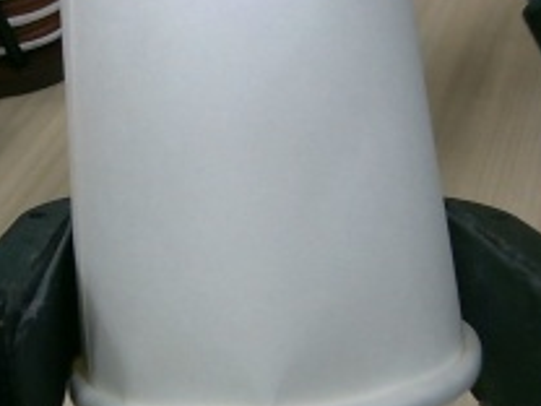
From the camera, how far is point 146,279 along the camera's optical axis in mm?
69

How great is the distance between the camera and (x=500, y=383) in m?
0.08

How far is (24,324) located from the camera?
65 millimetres

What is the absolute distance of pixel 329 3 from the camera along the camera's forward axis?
70mm

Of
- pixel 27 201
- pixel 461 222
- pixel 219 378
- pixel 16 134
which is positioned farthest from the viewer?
pixel 16 134

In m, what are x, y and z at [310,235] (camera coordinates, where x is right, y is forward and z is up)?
(0.005, 0.067, -0.004)

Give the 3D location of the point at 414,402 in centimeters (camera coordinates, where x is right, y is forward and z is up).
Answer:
(1.7, 6.9, -2.4)

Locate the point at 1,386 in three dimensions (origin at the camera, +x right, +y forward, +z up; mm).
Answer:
(-31, 63, -21)

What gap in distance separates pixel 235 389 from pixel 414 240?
2.9 centimetres

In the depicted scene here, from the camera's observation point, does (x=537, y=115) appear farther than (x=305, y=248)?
Yes

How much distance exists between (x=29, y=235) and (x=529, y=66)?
229mm

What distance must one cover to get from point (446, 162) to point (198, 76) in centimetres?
16.9

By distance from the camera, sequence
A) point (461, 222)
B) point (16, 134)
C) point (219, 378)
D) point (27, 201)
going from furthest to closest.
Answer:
point (16, 134) > point (27, 201) > point (461, 222) > point (219, 378)

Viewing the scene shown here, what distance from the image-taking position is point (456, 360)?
77 mm

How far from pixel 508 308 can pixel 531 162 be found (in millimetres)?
157

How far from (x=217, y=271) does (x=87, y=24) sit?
3.7 cm

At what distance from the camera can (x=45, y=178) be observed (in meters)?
0.22

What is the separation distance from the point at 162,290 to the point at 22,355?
0.059ft

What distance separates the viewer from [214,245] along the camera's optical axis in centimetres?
6.7

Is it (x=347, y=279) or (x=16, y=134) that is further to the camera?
(x=16, y=134)

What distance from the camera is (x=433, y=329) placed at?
7.4 cm

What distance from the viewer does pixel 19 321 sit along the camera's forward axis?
65mm
